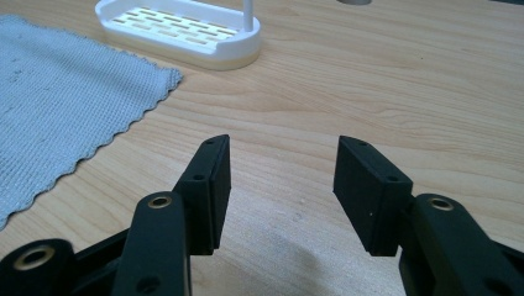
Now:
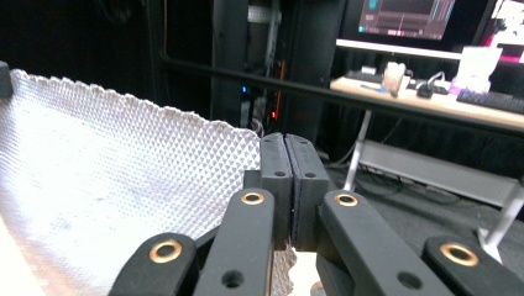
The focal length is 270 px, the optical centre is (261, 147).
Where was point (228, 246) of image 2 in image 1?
on the gripper
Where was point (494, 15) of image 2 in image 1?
out of view
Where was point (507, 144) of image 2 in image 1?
out of view
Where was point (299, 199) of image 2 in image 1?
on the gripper
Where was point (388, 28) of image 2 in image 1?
out of view
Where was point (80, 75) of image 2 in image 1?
out of view
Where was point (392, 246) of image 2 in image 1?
on the gripper
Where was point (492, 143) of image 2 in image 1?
out of view
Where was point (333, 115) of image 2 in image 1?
out of view
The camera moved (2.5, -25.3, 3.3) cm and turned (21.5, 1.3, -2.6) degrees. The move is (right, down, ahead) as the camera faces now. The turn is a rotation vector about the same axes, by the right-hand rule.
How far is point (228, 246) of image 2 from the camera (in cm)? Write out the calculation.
Same point in image 1: it moves with the camera, so can't triangulate
Estimated depth ≈ 5.5 cm
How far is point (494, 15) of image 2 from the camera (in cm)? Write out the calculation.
Same point in image 1: out of view, so can't triangulate
Estimated depth ≈ 109.9 cm
